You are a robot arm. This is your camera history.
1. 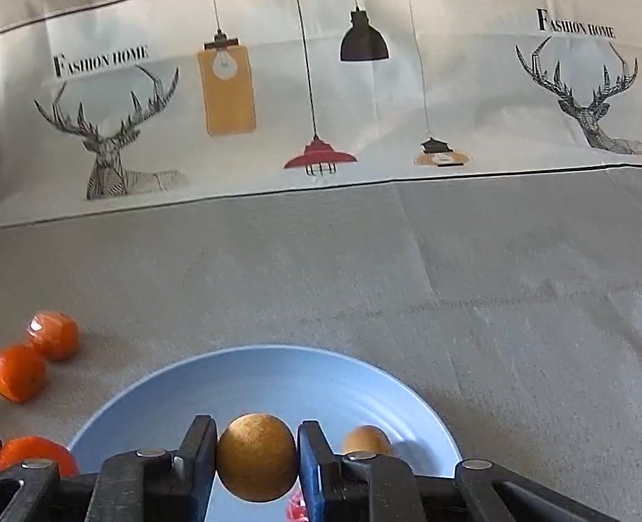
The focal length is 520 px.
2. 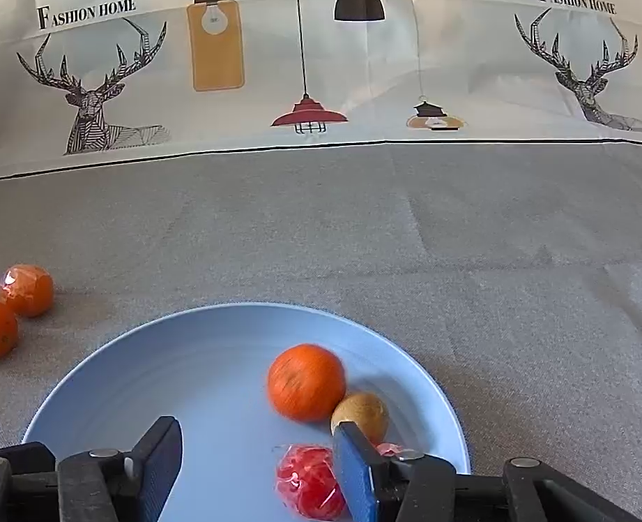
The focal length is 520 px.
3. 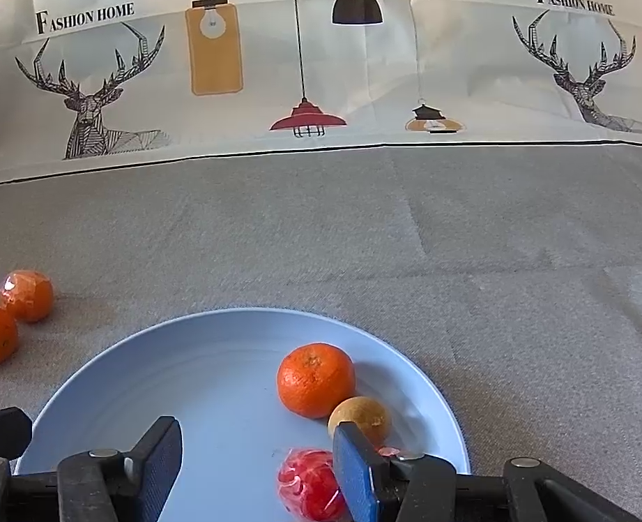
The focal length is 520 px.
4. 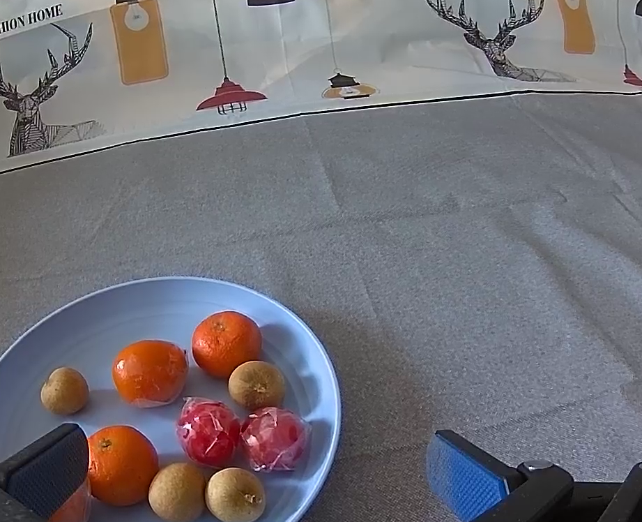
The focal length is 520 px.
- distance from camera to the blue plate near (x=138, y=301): 12.1 inches.
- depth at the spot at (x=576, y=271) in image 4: 13.5 inches.
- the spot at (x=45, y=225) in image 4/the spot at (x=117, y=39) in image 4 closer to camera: The spot at (x=45, y=225) in image 4.
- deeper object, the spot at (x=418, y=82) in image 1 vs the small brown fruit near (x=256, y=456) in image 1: The spot at (x=418, y=82) in image 1.
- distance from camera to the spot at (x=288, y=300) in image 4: 13.0 inches.
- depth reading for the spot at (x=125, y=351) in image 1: 13.4 inches.
